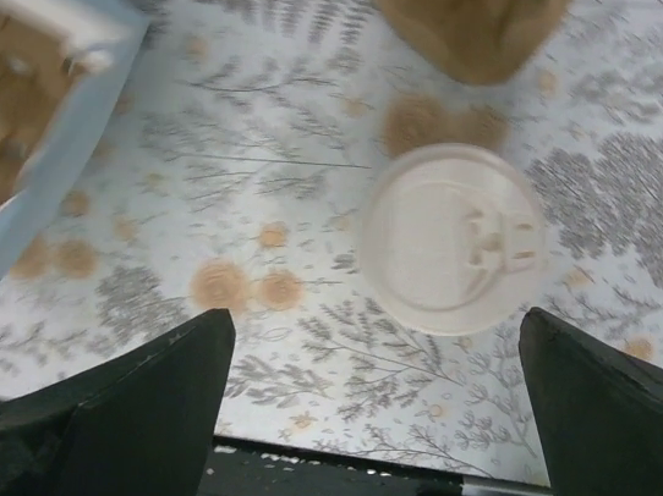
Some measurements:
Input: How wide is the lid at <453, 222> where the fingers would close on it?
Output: 3.2 in
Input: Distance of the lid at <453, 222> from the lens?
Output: 9.3 in
